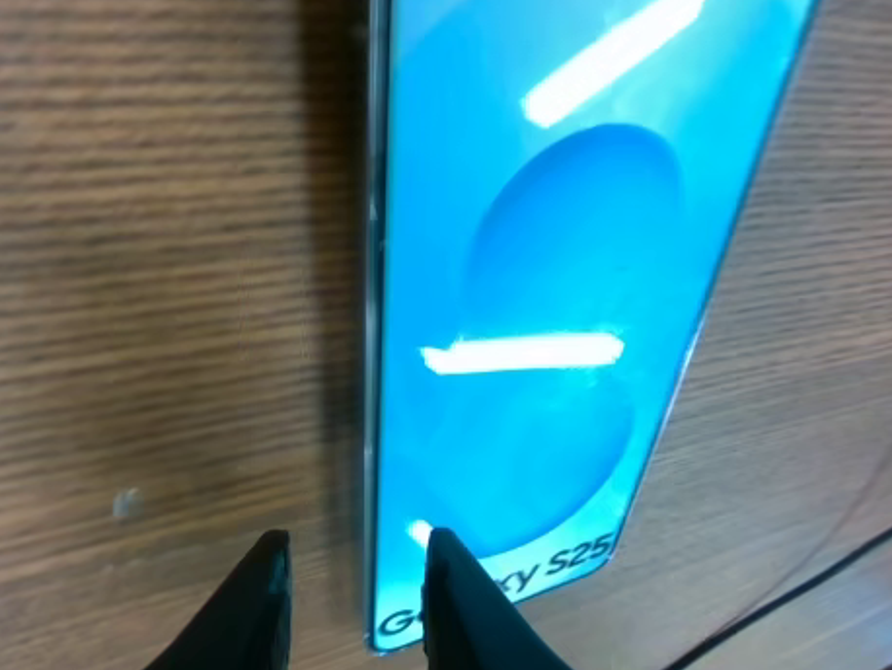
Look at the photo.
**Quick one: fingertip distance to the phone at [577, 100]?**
7.3cm

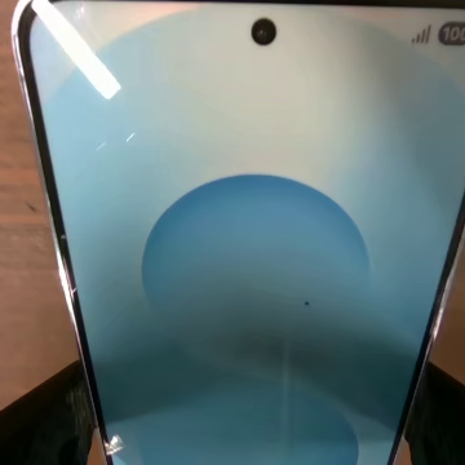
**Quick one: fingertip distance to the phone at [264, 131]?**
5.8cm

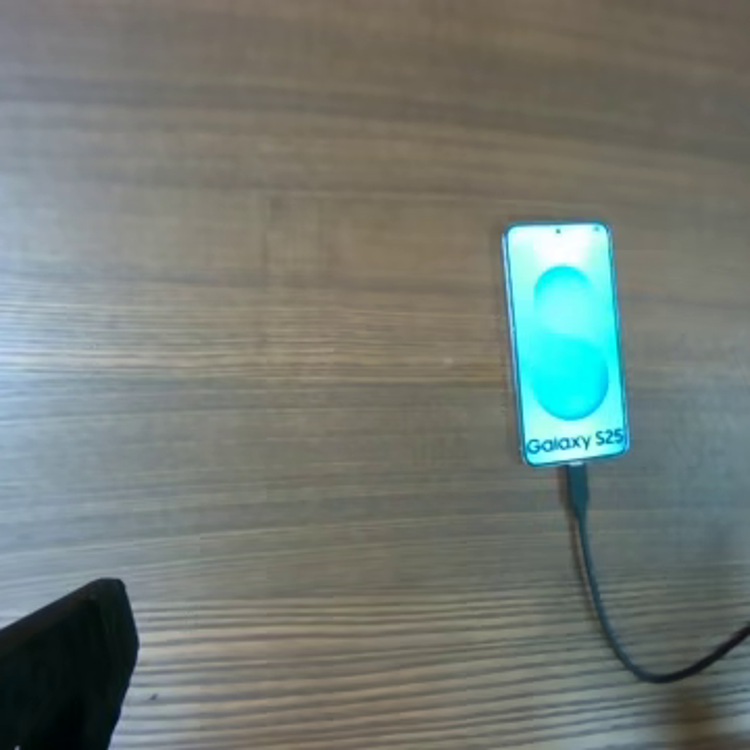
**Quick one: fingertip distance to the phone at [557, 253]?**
34.3cm

